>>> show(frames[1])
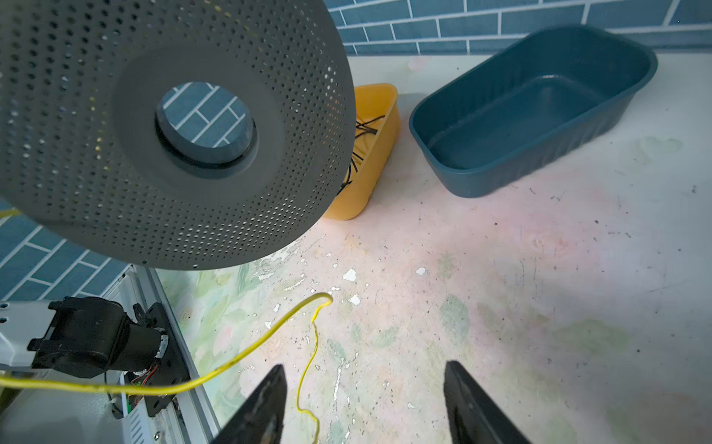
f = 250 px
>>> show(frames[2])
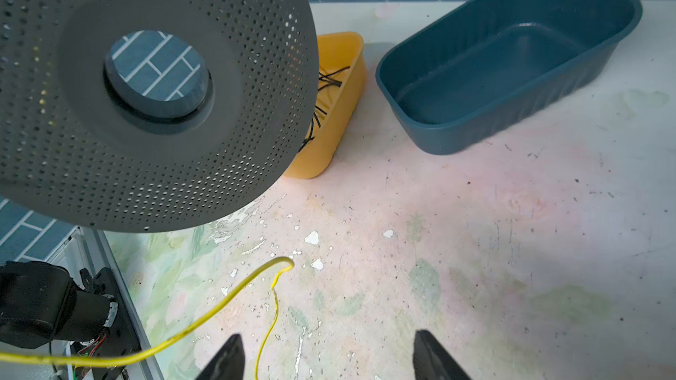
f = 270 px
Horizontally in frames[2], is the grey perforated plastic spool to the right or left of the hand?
left
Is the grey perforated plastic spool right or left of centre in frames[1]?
left
